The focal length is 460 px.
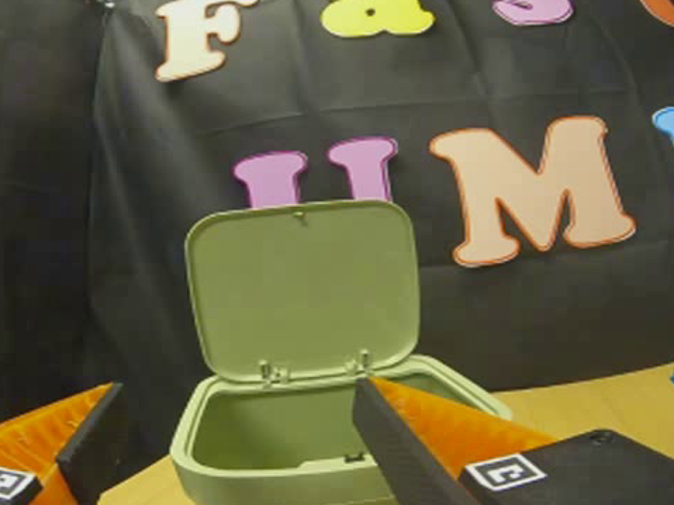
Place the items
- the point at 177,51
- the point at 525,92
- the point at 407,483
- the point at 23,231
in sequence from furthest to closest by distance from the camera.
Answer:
the point at 177,51 → the point at 525,92 → the point at 23,231 → the point at 407,483

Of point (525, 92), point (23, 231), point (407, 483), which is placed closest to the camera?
point (407, 483)

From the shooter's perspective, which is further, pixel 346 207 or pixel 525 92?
pixel 525 92

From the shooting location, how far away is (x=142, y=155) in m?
0.85

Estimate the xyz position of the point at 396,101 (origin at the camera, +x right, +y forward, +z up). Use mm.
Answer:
(119, 774, 309)

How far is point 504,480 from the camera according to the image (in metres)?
0.08

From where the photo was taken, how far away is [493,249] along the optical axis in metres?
0.74

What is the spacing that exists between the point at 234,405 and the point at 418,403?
0.27 metres

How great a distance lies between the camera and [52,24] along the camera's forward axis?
740 mm

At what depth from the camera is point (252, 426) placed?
1.203ft

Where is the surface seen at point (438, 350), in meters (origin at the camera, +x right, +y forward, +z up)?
(0.195, 0.804, -0.209)

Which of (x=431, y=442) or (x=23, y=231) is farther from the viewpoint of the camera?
(x=23, y=231)

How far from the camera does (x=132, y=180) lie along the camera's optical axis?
0.84m

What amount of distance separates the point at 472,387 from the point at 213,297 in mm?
219

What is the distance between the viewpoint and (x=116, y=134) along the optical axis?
0.86 meters

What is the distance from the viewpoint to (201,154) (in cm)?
82.2

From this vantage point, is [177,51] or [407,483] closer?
[407,483]

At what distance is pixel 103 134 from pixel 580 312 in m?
1.07

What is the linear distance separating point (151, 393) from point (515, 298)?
29.68 inches

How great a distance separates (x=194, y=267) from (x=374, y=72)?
636 millimetres

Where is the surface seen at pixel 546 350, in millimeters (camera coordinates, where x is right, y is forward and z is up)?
(409, 770, -217)

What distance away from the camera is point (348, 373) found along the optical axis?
380 mm

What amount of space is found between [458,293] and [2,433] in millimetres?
746
